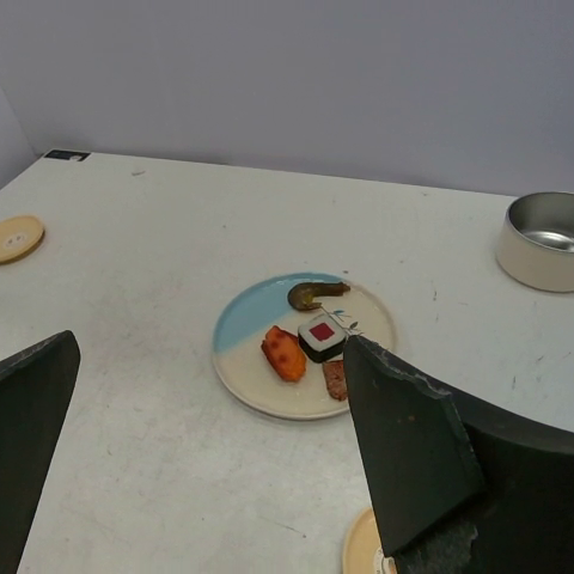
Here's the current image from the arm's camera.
1. Right or left — which way should the gripper go to line up with the food @ (x=280, y=347)?
a) right b) left
a)
2. Please indicate whether the robot's gripper is to the left or right of the plate @ (x=261, y=307) in the image.
a) right b) left
b)
